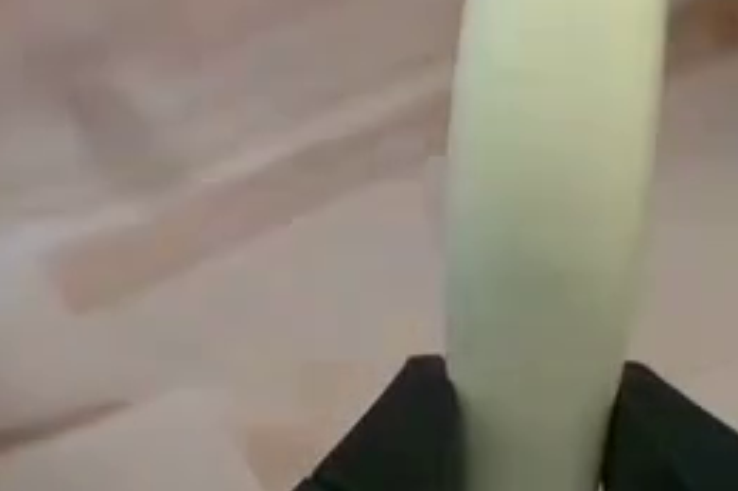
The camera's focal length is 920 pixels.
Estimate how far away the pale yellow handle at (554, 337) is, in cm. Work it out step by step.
True span ≈ 1.8 cm
Edges: (447, 327), (625, 344)
Apparent span = √((625 − 447)² + (344 − 327)²) = 179 px
Depth = focal length × true span ÷ apparent span = 920 × 1.8 ÷ 179 = 9.3 cm
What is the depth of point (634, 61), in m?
0.082
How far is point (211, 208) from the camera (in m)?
0.223
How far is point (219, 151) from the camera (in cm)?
21.8
